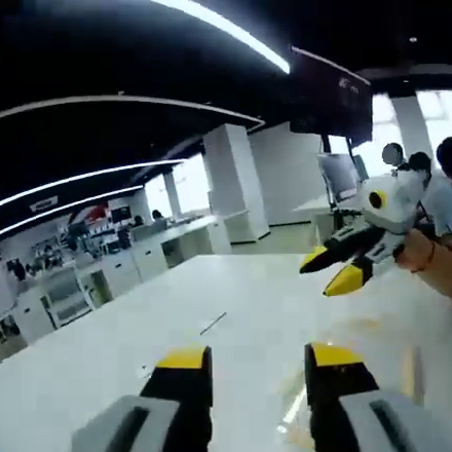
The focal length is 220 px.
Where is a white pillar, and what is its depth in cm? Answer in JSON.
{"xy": [230, 159], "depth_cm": 409.8}
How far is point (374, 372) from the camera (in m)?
0.257
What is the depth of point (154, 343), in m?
0.465
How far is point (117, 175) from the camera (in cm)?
467.6
